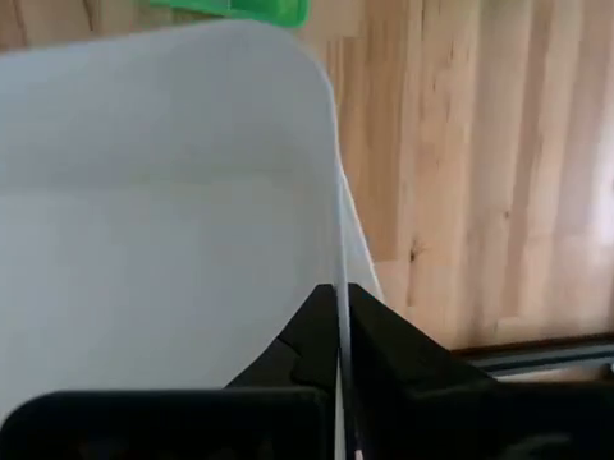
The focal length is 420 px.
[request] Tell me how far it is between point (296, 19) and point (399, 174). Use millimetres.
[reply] 136
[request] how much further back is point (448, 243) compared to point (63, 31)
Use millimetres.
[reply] 87
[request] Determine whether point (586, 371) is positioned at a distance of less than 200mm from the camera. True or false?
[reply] false
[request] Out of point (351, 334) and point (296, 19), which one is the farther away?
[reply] point (296, 19)
